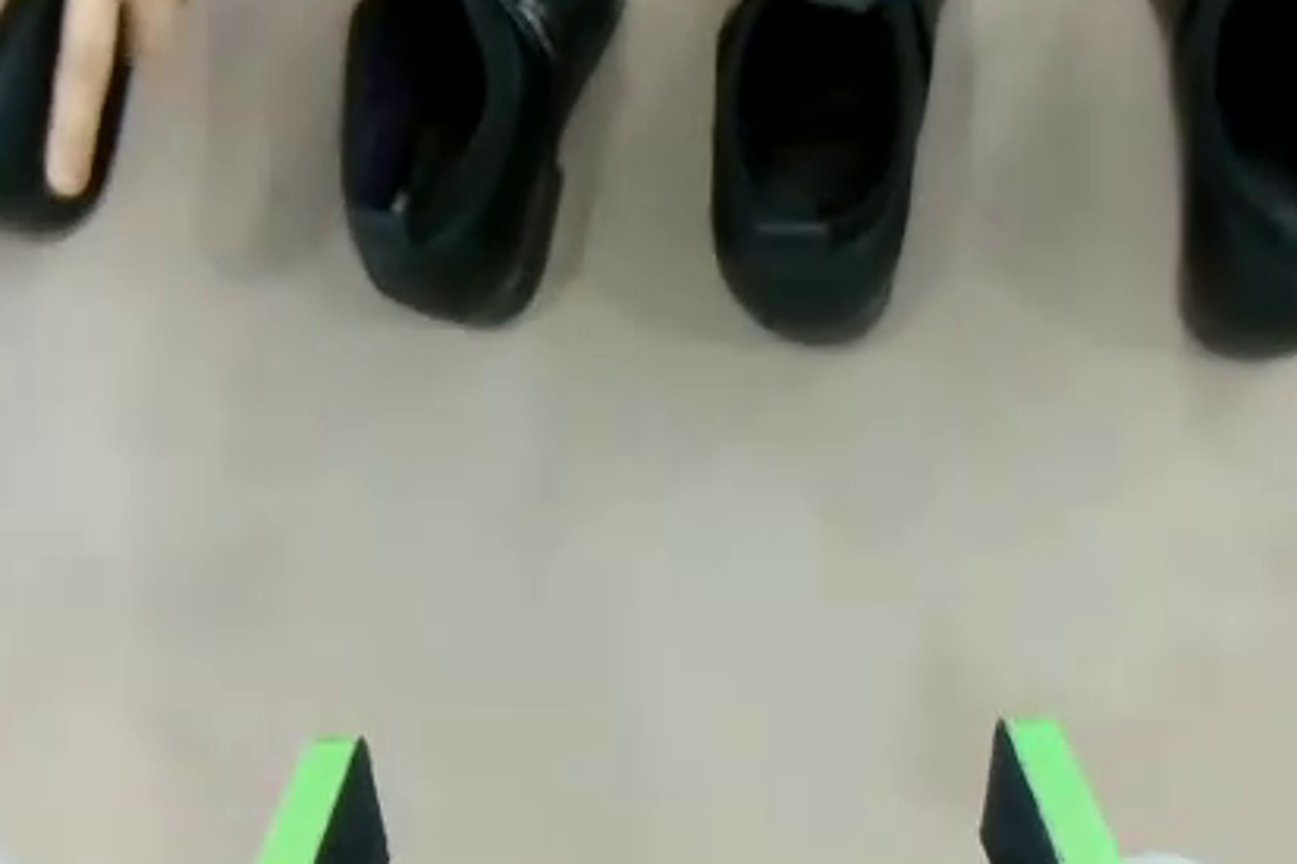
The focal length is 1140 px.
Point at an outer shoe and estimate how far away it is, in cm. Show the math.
Position in the image: (824, 67)
Endpoints: (724, 32), (928, 68)
Size in pixels = sqrt((928 - 724)^2 + (68 - 32)^2) = 207 px
Actual size: about 7.3 cm
Distance = focal length * actual size / size in pixels = 1140 * 7.3 / 207 = 40.2 cm
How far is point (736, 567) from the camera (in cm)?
44.3
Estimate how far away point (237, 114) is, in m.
0.531
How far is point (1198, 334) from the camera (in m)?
0.412
